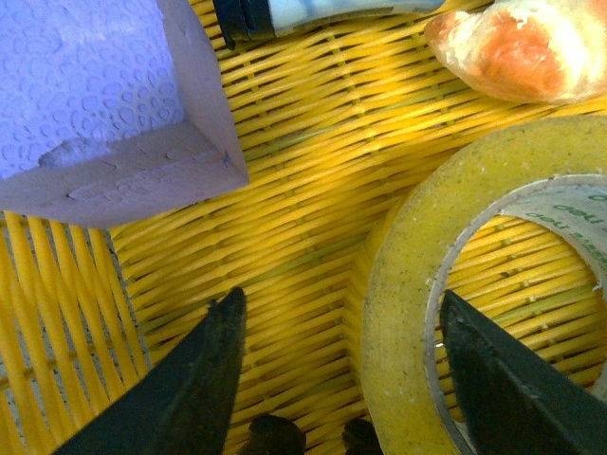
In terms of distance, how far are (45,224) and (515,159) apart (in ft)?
0.458

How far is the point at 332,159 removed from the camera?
0.142 metres

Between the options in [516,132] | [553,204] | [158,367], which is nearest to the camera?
[158,367]

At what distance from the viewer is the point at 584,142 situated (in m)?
0.092

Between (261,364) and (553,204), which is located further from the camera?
(261,364)

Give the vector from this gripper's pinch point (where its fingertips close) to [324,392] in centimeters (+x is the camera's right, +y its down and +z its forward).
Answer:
(-0.3, 3.7, 2.9)

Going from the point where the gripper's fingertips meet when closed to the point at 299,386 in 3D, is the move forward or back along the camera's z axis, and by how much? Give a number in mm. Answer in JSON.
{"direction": "forward", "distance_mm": 30}

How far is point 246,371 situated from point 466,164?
0.098 meters

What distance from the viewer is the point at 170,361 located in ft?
0.233

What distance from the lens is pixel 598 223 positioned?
4.43 inches

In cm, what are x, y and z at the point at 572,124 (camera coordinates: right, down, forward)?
(6.6, -2.7, 9.2)

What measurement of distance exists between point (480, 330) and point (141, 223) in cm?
11.7

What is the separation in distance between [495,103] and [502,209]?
0.075m

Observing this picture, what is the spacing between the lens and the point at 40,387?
0.104 meters

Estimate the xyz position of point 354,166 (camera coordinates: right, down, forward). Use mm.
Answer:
(19, -25, 141)

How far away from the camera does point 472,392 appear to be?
0.274ft

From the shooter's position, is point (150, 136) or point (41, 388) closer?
point (150, 136)

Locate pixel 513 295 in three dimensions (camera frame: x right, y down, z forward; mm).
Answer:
(75, 22, 134)

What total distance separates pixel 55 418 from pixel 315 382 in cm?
7.8

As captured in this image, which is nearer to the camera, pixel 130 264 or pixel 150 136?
pixel 150 136

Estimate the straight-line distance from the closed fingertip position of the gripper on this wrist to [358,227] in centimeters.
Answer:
4.4

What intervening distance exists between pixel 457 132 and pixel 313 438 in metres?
0.123

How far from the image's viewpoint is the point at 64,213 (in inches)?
4.33

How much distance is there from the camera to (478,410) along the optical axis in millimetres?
82

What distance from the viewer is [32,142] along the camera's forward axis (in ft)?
0.257

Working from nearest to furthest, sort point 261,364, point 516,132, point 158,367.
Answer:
1. point 158,367
2. point 516,132
3. point 261,364

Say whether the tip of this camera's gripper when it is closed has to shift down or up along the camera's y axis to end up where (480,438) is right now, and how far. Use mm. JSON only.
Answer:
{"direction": "down", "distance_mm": 26}
